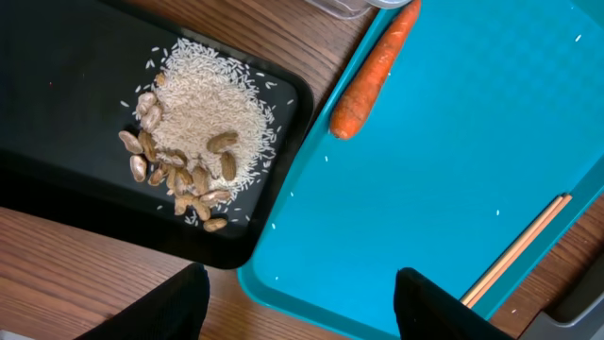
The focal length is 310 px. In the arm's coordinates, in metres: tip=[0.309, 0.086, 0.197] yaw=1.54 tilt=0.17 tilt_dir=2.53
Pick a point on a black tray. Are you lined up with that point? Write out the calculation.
Black tray: pixel (76, 42)
Spot straight below the gripper: (281, 141)
Gap right in the picture ≈ -0.164 m
Gap up in the picture ≈ 0.082 m
Picture right, in the arm's axes = (cos(yaw), sin(yaw)) = (cos(1.54), sin(1.54)) = (0.031, 1.000)
Picture up, in the arm's axes = (-sin(yaw), cos(yaw)) = (-1.000, 0.031)
Move = gap right × picture right + gap up × picture up = -0.164 × (0.031, 1.000) + 0.082 × (-1.000, 0.031) = (-0.087, -0.161) m
Target = tip + move = (0.309, 0.086) + (-0.087, -0.161) = (0.222, -0.075) m
Distance to move = √((-0.087)² + (-0.161)²) = 0.183 m
Lined up (within 0.02 m)? 0.183 ≥ 0.02, so no
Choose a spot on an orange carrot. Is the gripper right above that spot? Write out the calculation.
Orange carrot: pixel (355, 104)
Spot straight below the gripper: (281, 141)
Gap right in the picture ≈ 0.061 m
Gap up in the picture ≈ 0.036 m
Picture right, in the arm's axes = (cos(yaw), sin(yaw)) = (cos(1.54), sin(1.54)) = (0.031, 1.000)
Picture up, in the arm's axes = (-sin(yaw), cos(yaw)) = (-1.000, 0.031)
Move = gap right × picture right + gap up × picture up = 0.061 × (0.031, 1.000) + 0.036 × (-1.000, 0.031) = (-0.034, 0.062) m
Target = tip + move = (0.309, 0.086) + (-0.034, 0.062) = (0.275, 0.148) m
Distance to move = √((-0.034)² + 0.062²) = 0.071 m
Lined up (within 0.02 m)? 0.071 ≥ 0.02, so no
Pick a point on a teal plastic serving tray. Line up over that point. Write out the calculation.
Teal plastic serving tray: pixel (418, 196)
Spot straight below the gripper: (281, 141)
Gap right in the picture ≈ 0.141 m
Gap up in the picture ≈ -0.060 m
Picture right, in the arm's axes = (cos(yaw), sin(yaw)) = (cos(1.54), sin(1.54)) = (0.031, 1.000)
Picture up, in the arm's axes = (-sin(yaw), cos(yaw)) = (-1.000, 0.031)
Move = gap right × picture right + gap up × picture up = 0.141 × (0.031, 1.000) + (-0.060) × (-1.000, 0.031) = (0.064, 0.139) m
Target = tip + move = (0.309, 0.086) + (0.064, 0.139) = (0.373, 0.225) m
Distance to move = √(0.064² + 0.139²) = 0.153 m
Lined up before the move (within 0.02 m)? 0.153 ≥ 0.02, so no
